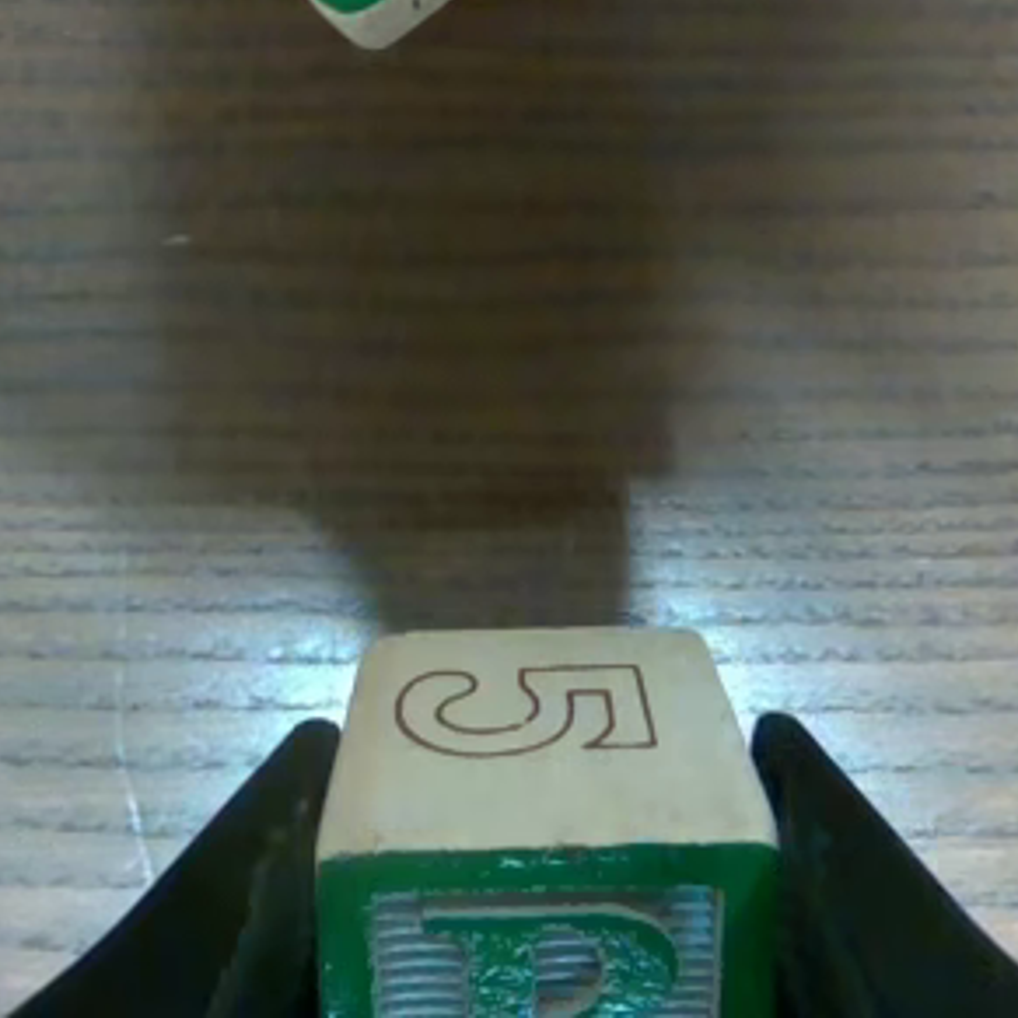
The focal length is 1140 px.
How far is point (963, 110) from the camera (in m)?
0.115
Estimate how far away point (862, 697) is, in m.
0.129
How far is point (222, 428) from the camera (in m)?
0.117
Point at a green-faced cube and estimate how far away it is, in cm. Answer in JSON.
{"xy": [543, 844], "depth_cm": 7.2}
